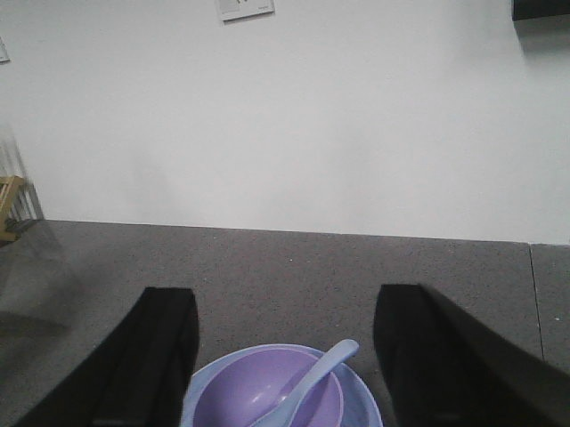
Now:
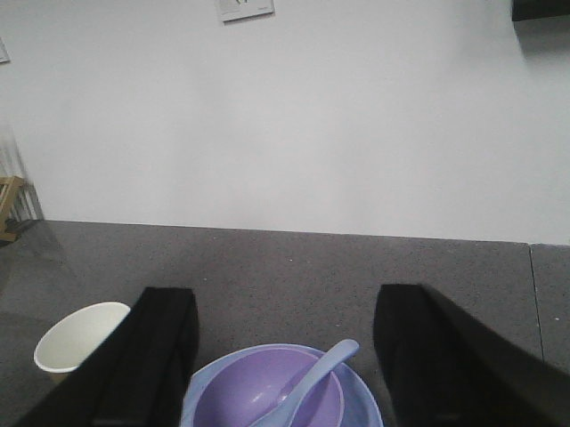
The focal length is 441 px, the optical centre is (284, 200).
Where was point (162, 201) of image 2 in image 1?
[162, 201]
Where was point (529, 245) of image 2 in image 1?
[529, 245]
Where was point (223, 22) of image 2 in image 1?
[223, 22]
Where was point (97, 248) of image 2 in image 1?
[97, 248]
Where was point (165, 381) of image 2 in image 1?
on the gripper
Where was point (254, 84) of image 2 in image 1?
[254, 83]
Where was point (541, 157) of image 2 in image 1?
[541, 156]
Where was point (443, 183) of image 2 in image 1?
[443, 183]
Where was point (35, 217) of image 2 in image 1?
[35, 217]
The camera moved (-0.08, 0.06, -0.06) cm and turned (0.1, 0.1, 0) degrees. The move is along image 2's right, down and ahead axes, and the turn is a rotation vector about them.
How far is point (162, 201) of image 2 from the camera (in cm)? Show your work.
Match in image 1: (162, 201)
Lens distortion: small
Corrected for the turn = (162, 201) rotated by (-0.1, -0.1, 0) degrees = (161, 202)
Disparity in x = 161 − 162 = -1 px, too small to triangulate
Depth by eye ≈ 88.7 cm
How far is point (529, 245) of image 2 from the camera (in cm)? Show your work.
Match in image 1: (529, 245)
Lens distortion: small
Corrected for the turn = (529, 245) rotated by (-0.1, -0.1, 0) degrees = (528, 246)
Disparity in x = 528 − 529 = -1 px, too small to triangulate
Depth by eye ≈ 63.1 cm
